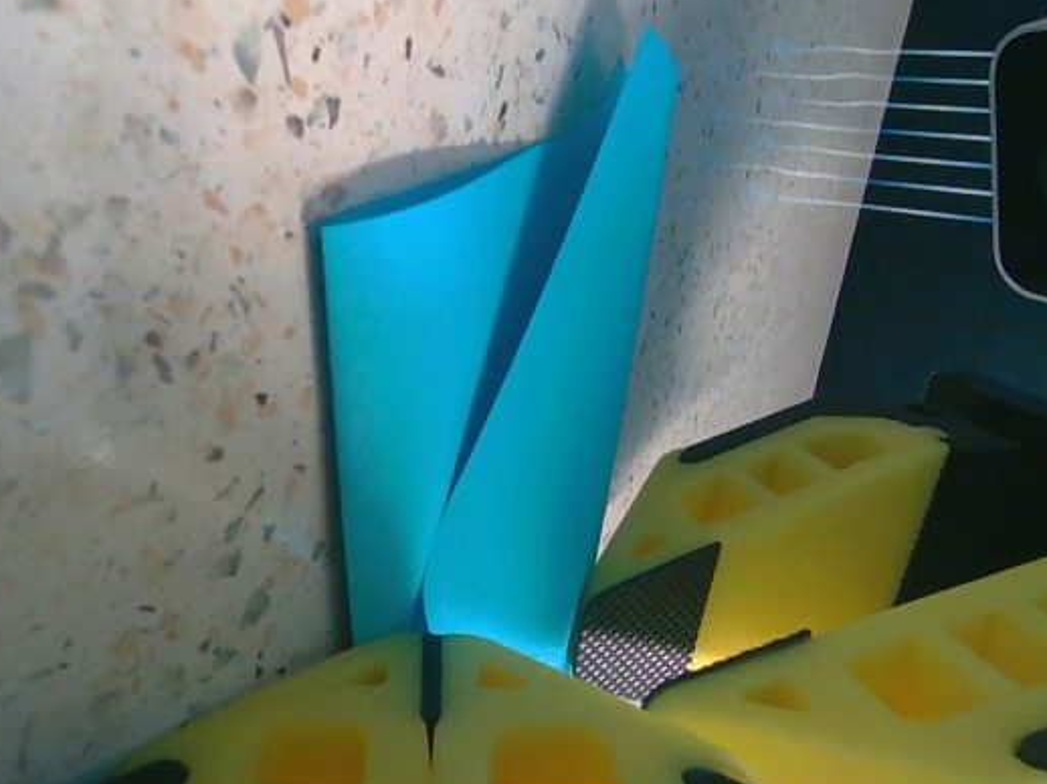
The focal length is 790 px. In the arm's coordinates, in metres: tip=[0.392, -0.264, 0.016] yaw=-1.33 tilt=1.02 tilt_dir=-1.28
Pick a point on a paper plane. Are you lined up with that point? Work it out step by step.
Paper plane: pixel (473, 451)
Spot straight below the gripper: (378, 650)
Offset right in the image ~ 0.014 m
Offset up in the image ~ 0.023 m
Image right, in the arm's axes = (cos(yaw), sin(yaw)) = (cos(-1.33), sin(-1.33)) = (0.238, -0.971)
Image up, in the arm's axes = (-sin(yaw), cos(yaw)) = (0.971, 0.238)
Move = offset right * image right + offset up * image up = 0.014 * (0.238, -0.971) + 0.023 * (0.971, 0.238) = (0.026, -0.008) m
New position = tip + move = (0.392, -0.264) + (0.026, -0.008) = (0.418, -0.272) m
Distance to move = sqrt(0.026**2 + (-0.008)**2) = 0.027 m
Lined up (within 0.02 m)? 0.027 >= 0.02, so no
